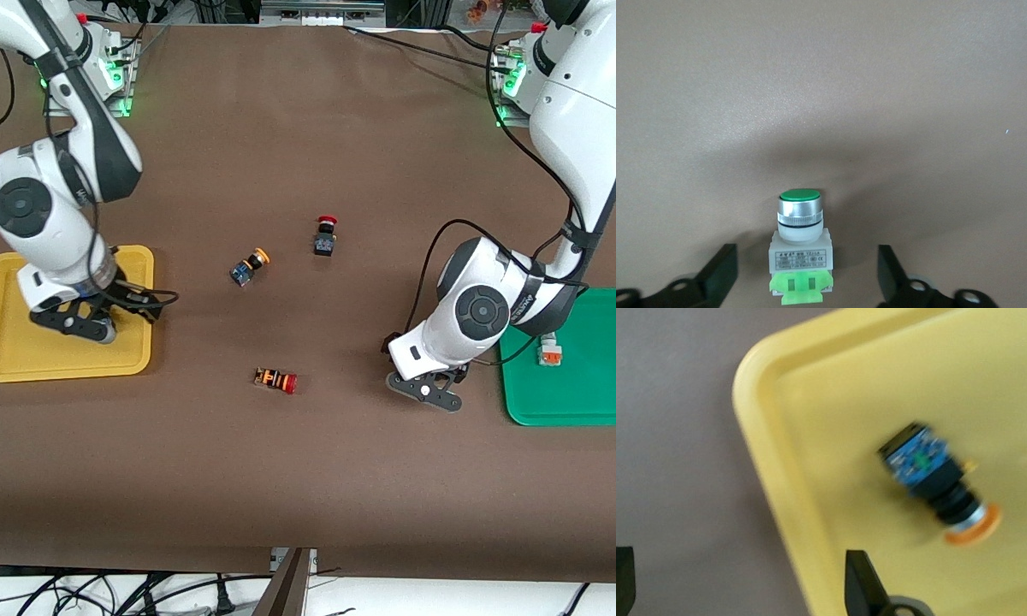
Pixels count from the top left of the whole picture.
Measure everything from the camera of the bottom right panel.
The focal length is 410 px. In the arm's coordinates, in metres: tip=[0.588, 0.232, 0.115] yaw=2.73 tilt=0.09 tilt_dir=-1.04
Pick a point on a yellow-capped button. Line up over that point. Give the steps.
Yellow-capped button: pixel (936, 483)
Where the gripper would land: (765, 491)
Offset right in the image: about 0.106 m
Offset up in the image: about 0.012 m
Image right, in the arm's axes = (cos(yaw), sin(yaw)) = (cos(2.73), sin(2.73)) = (-0.916, 0.400)
Image up, in the arm's axes = (-sin(yaw), cos(yaw)) = (-0.400, -0.916)
Move = offset right * image right + offset up * image up = 0.106 * (-0.916, 0.400) + 0.012 * (-0.400, -0.916) = (-0.102, 0.031) m
New position = tip + move = (0.588, 0.232) + (-0.102, 0.031) = (0.486, 0.263) m
Length of the move = sqrt((-0.102)^2 + 0.031^2) = 0.107 m
Lined up before the move (within 0.02 m)? 0.107 >= 0.02, so no
